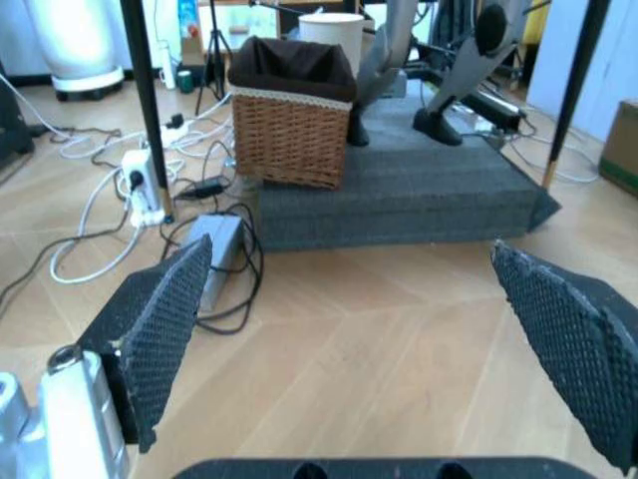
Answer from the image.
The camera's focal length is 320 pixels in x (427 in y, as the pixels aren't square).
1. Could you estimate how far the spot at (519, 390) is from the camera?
Depth: 61.1cm.
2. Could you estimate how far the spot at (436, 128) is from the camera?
Depth: 115.7cm.
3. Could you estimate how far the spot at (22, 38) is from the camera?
Depth: 218.8cm.
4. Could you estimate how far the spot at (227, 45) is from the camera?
Depth: 185.5cm.
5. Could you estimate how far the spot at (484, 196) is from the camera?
Depth: 89.2cm.
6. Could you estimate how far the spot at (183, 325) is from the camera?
Depth: 10.3cm.
